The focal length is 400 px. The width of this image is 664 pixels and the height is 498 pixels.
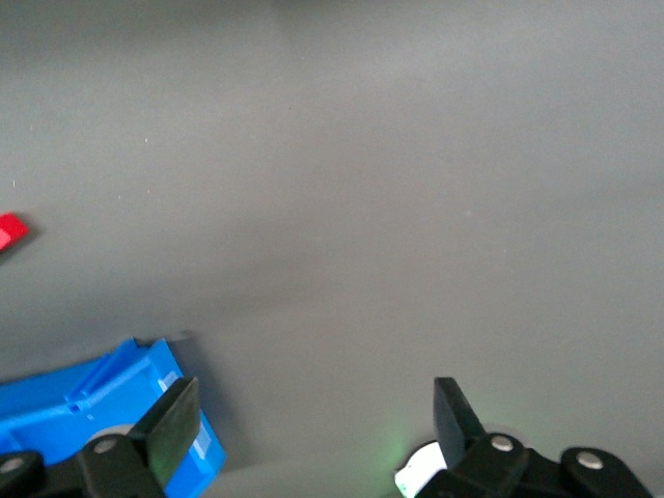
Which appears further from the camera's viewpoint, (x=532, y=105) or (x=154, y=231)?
(x=154, y=231)

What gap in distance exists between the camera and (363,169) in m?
0.556

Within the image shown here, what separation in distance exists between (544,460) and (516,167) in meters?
0.525

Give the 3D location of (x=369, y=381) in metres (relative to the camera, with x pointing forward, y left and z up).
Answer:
(0.688, -0.060, -0.224)

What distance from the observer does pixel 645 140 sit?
1.807 feet

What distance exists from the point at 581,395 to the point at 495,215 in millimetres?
394

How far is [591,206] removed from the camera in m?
0.584

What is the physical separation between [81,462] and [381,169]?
1.652 feet

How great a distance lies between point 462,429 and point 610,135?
59.1cm

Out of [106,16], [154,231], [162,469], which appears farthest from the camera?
[154,231]

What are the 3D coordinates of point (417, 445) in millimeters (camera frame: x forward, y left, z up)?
(744, -154, -364)

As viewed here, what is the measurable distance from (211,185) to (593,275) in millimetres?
597

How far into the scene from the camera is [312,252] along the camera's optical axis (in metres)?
0.599

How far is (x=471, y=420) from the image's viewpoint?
0.117 meters

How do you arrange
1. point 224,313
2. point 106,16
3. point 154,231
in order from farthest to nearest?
1. point 224,313
2. point 154,231
3. point 106,16

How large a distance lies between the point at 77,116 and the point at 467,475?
24.09 inches

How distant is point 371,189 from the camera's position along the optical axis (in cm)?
56.7

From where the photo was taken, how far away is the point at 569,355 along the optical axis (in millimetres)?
678

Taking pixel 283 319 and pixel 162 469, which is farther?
pixel 283 319

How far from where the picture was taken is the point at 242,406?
27.61 inches

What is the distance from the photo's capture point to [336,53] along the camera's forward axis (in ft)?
1.650

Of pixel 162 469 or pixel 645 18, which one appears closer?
pixel 162 469

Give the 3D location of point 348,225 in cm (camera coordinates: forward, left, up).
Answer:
(58.6, -1.9, 3.6)
